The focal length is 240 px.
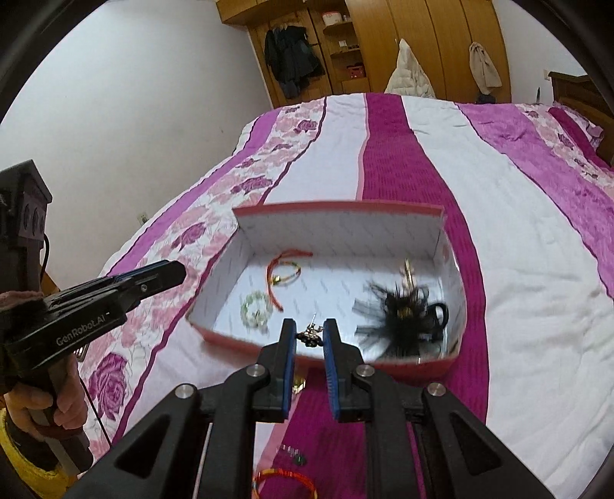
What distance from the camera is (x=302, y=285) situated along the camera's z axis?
0.957ft

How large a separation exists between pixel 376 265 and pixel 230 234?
26.4 cm

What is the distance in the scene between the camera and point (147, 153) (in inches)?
51.01

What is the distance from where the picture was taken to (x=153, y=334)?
28.6 cm

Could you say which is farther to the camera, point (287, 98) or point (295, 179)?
point (287, 98)

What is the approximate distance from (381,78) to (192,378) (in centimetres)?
261.5

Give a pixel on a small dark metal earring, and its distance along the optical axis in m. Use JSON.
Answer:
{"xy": [311, 337], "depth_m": 0.121}

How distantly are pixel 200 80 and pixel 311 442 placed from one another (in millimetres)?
2547

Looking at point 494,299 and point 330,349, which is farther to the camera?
point 494,299

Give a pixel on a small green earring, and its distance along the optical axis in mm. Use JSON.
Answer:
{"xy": [297, 457], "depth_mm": 149}

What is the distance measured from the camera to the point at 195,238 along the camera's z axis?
0.43 m

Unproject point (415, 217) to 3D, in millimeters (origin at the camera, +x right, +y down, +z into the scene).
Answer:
(119, -54, 235)

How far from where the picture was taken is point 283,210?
0.28m

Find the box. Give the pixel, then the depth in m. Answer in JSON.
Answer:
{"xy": [338, 207], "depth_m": 0.260}

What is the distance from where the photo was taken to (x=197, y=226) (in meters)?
0.47

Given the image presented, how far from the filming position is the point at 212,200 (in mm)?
571

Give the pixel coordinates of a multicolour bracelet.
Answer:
(283, 479)

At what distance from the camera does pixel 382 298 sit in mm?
250

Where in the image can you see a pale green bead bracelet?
(255, 308)

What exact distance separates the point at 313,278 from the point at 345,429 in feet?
0.60

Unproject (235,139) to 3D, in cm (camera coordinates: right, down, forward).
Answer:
(-75.7, -134.6, 214.8)

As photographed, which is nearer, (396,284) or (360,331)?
(360,331)
